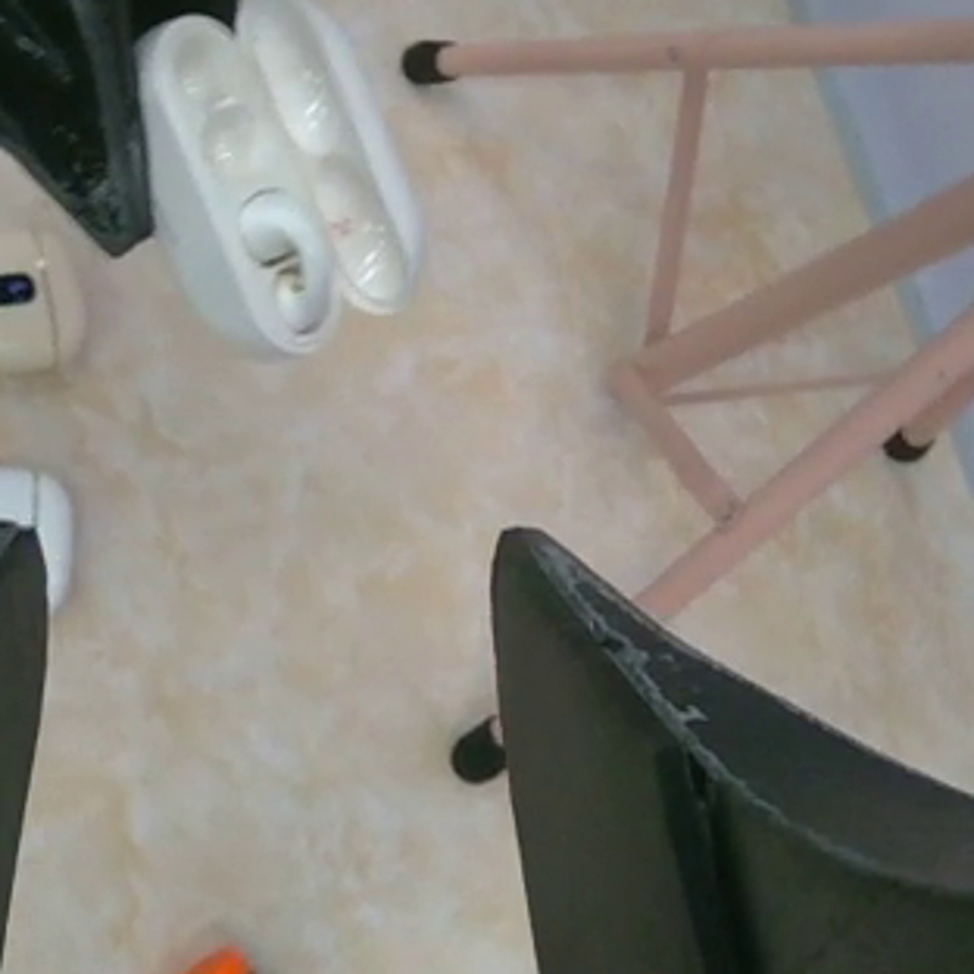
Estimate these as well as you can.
- the charging case at [282, 207] grasp width: 4.6 cm.
- viewer distance to the charging case at [282, 207]: 24.4 cm.
